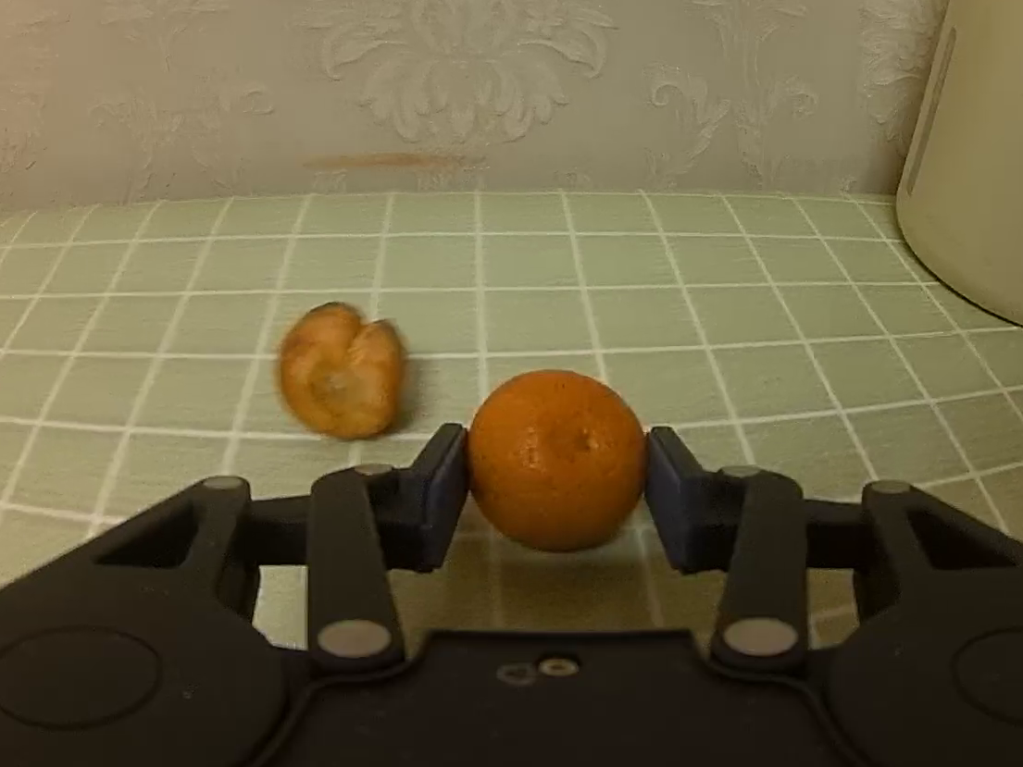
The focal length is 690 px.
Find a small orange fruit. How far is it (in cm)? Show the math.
Pixel: (554, 441)
Opposite edges: (556, 370), (556, 550)
Size in the image = 550 - 370 = 180 px
Physical size ~ 3.9 cm
Distance from the camera = focal length * physical size / size in the image = 690 * 3.9 / 180 = 14.9 cm
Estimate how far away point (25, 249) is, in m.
0.25
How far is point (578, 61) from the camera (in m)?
0.31
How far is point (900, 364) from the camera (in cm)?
23.4
